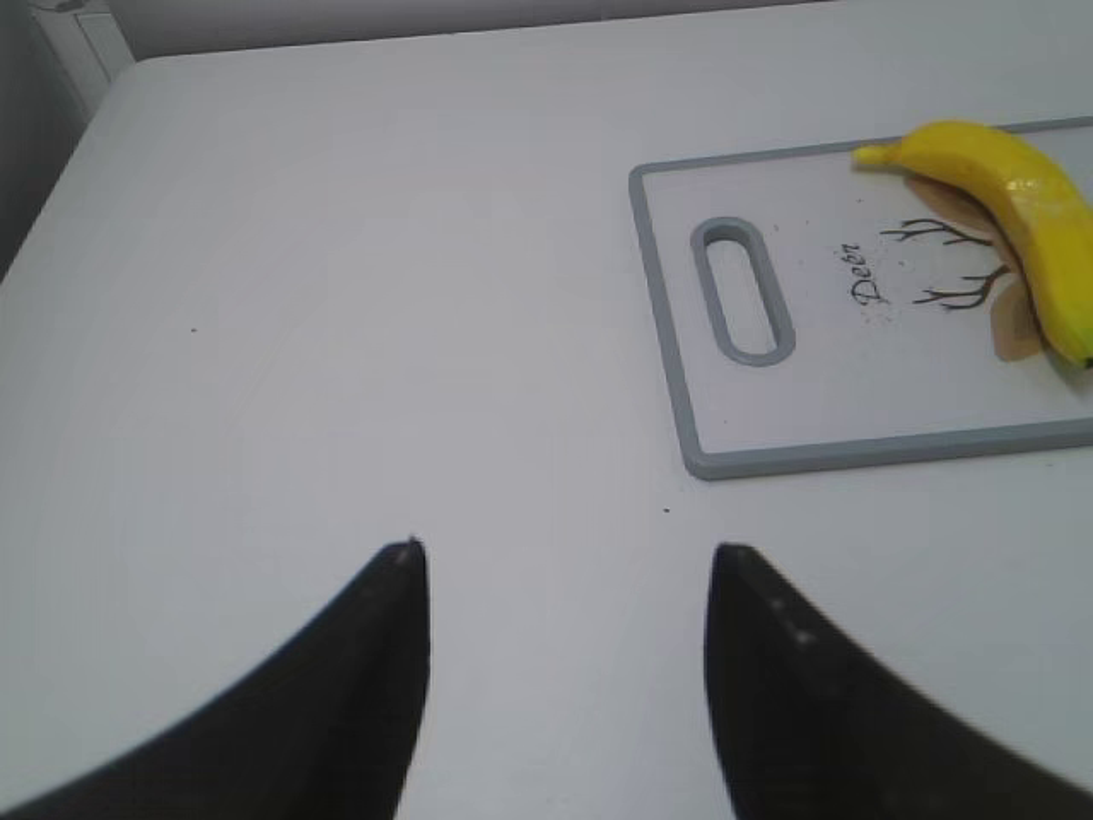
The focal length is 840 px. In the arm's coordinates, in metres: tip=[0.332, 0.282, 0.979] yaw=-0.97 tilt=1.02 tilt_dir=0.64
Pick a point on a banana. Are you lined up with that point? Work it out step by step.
Banana: pixel (1023, 204)
Where the gripper would land if it went straight down: below the picture
Offset right in the picture ≈ 0.228 m
Offset up in the picture ≈ 0.298 m
Picture right, in the arm's axes = (cos(yaw), sin(yaw)) = (cos(-0.97), sin(-0.97)) = (0.565, -0.825)
Picture up, in the arm's axes = (-sin(yaw), cos(yaw)) = (0.825, 0.565)
Move = offset right × picture right + offset up × picture up = 0.228 × (0.565, -0.825) + 0.298 × (0.825, 0.565) = (0.375, -0.020) m
Target = tip + move = (0.332, 0.282) + (0.375, -0.020) = (0.707, 0.262) m
Distance to move = √(0.375² + (-0.020)²) = 0.376 m
Lined up (within 0.02 m)? 0.376 ≥ 0.02, so no
